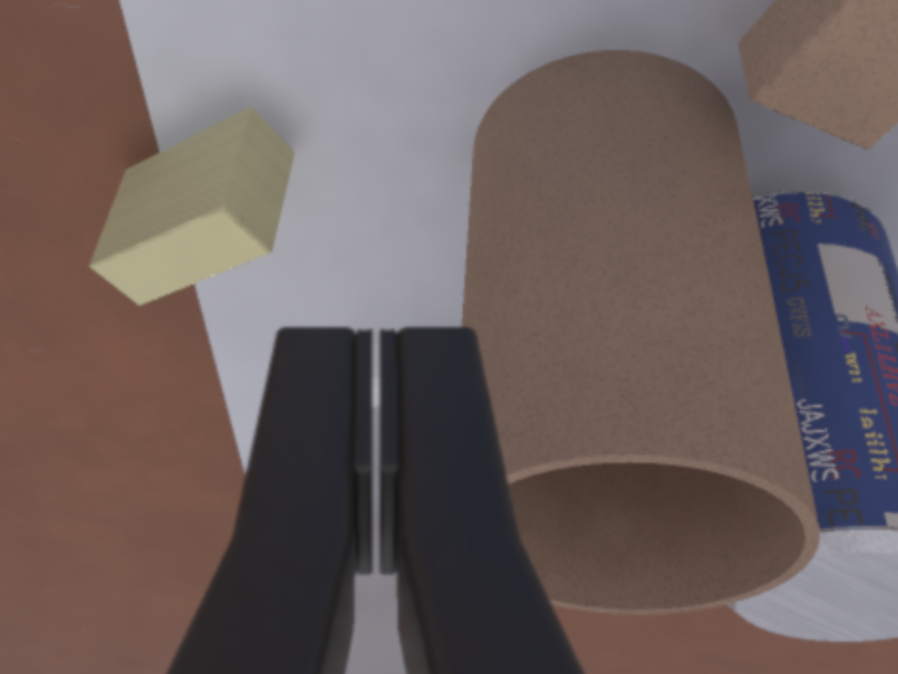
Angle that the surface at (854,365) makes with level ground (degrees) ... 90
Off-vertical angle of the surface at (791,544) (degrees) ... 1
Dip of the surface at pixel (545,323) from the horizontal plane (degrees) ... 90
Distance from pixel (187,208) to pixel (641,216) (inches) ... 5
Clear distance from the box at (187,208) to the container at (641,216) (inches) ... 2
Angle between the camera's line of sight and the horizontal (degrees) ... 36
